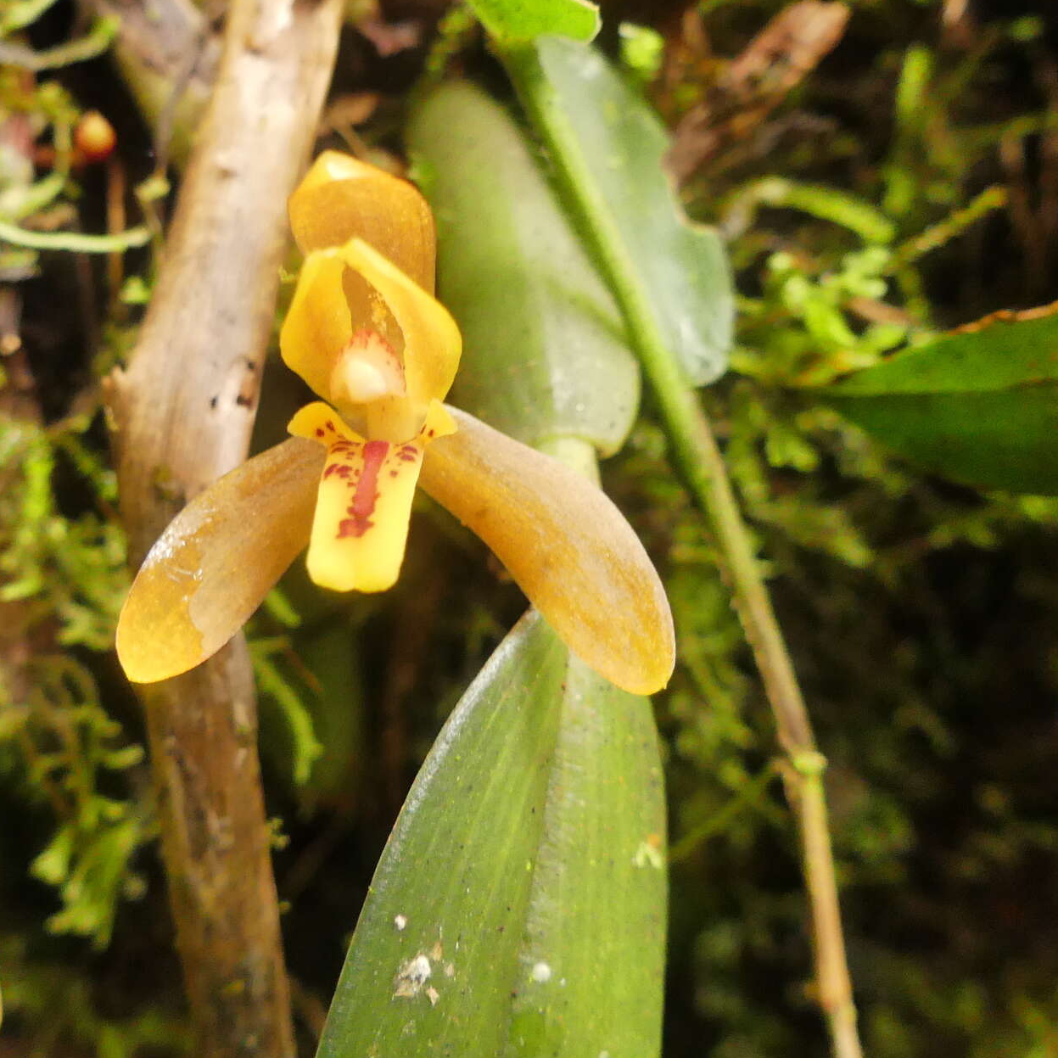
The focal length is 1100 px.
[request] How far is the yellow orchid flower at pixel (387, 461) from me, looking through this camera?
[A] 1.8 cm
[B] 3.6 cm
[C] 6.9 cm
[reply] C
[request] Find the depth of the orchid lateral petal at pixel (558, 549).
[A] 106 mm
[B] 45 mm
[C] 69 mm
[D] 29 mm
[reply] C
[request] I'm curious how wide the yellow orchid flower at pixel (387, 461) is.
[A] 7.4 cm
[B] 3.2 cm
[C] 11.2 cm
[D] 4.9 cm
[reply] B
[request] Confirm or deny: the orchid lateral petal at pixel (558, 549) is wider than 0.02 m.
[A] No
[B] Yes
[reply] A
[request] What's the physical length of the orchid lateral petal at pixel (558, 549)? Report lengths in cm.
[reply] 2.1 cm
